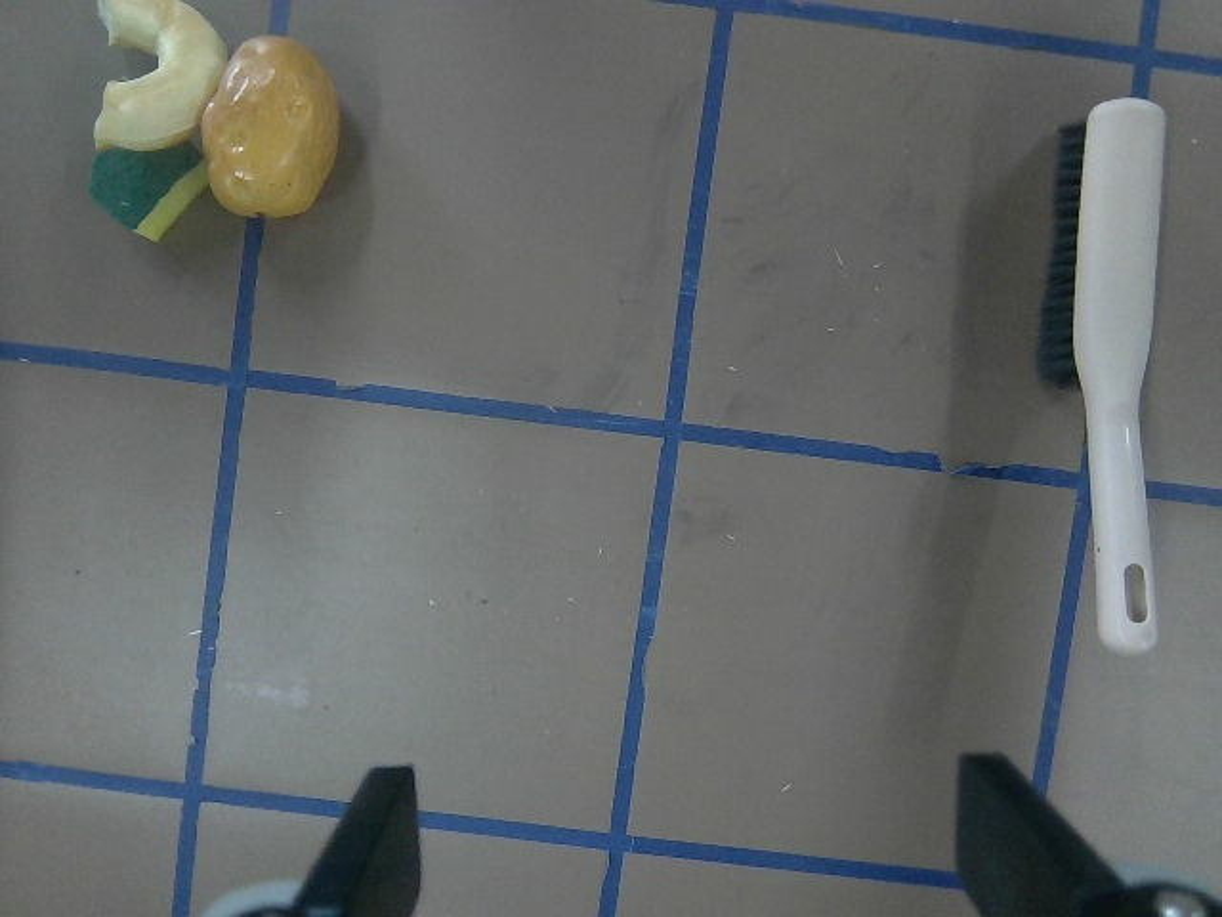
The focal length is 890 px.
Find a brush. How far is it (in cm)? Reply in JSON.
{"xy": [1096, 319], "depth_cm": 44.2}
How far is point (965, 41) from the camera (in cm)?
48.4
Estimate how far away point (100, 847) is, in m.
0.51
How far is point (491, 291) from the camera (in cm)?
49.2
